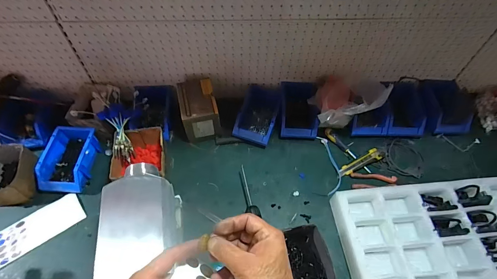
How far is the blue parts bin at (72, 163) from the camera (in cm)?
81.0
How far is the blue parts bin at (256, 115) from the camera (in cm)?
92.6
